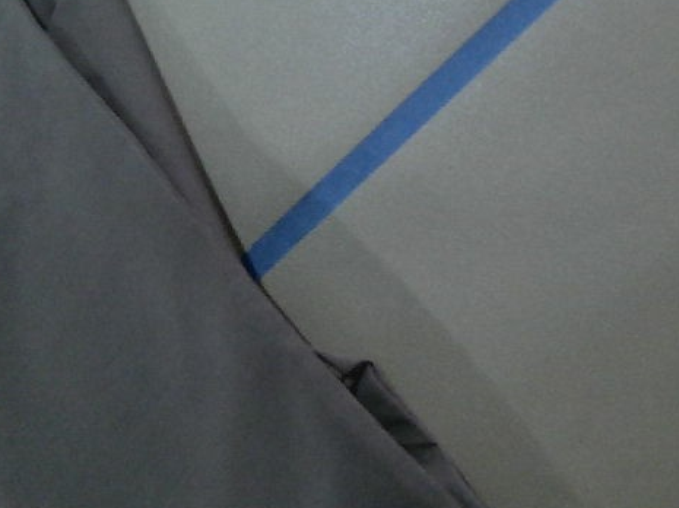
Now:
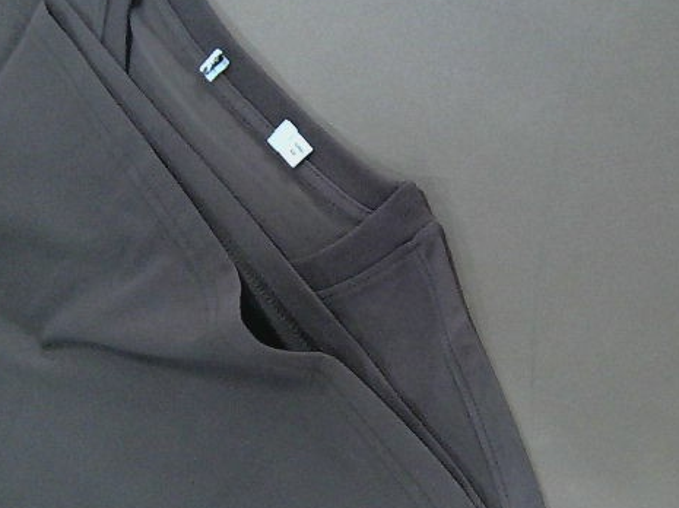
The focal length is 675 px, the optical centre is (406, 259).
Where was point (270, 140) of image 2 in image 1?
out of view
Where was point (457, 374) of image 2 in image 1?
out of view
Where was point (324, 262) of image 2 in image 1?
out of view
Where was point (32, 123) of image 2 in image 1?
out of view
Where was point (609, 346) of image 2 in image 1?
out of view
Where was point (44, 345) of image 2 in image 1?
out of view
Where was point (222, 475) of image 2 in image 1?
out of view
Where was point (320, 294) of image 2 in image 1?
out of view
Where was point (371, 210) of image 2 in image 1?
out of view
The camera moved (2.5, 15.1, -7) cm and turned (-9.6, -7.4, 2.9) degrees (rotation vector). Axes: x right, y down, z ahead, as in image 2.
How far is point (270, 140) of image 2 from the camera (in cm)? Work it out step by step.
Same point in image 1: out of view, so can't triangulate
Estimated depth ~ 29.3 cm
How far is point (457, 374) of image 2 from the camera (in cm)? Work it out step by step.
Same point in image 1: out of view, so can't triangulate
Estimated depth ~ 26.8 cm
